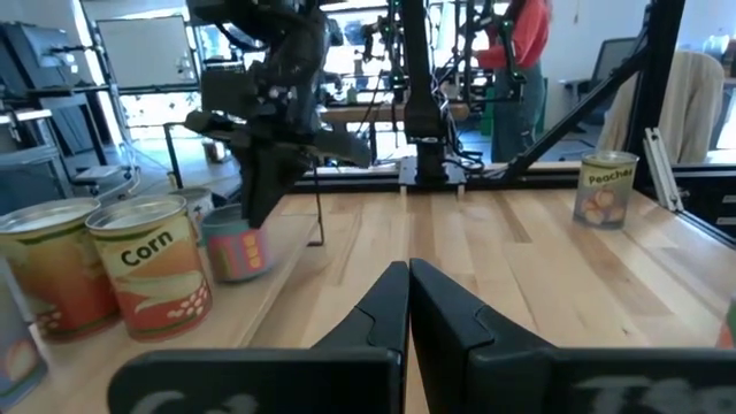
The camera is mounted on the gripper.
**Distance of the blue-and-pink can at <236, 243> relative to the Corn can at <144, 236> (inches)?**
Approximately 3.8 inches.

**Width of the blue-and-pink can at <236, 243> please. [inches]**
The blue-and-pink can at <236, 243>: about 2.2 inches.

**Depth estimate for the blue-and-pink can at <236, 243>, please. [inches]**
14.0 inches, roughly.

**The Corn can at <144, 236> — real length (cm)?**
Somewhere around 11.3 centimeters.

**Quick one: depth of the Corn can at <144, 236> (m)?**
Somewhere near 0.264 meters.

